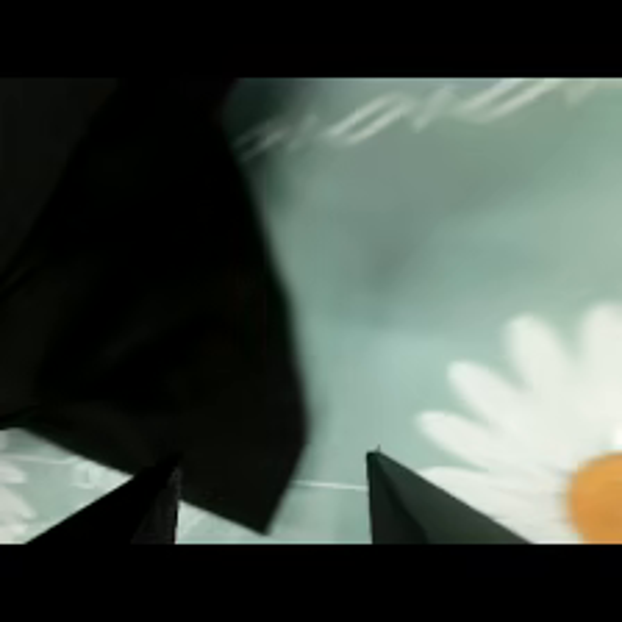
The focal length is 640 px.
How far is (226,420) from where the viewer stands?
0.775 ft

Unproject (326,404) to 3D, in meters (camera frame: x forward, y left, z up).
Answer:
(0.210, -0.019, -0.019)

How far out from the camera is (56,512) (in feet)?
1.025

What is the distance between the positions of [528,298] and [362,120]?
2.57 inches

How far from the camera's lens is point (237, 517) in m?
0.253

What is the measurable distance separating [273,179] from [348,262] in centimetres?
3.4

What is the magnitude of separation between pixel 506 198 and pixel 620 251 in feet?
0.097

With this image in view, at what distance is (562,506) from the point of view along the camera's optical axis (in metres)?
0.184

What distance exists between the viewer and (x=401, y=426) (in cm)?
19.9

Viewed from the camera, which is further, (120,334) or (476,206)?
(120,334)

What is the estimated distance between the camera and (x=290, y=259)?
0.648ft

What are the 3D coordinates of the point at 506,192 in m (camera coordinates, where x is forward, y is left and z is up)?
(0.162, -0.060, 0.039)

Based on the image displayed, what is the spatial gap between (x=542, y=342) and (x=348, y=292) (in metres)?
0.056

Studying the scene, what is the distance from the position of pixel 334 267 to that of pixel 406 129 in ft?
0.144

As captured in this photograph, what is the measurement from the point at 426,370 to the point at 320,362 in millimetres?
34

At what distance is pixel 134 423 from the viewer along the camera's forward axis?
0.260 m

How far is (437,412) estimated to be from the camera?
192mm

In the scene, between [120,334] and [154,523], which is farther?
[120,334]

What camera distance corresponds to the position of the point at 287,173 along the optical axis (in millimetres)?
188

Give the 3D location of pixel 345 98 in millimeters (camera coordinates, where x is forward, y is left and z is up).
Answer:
(173, -21, 67)

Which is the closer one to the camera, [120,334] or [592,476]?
[592,476]
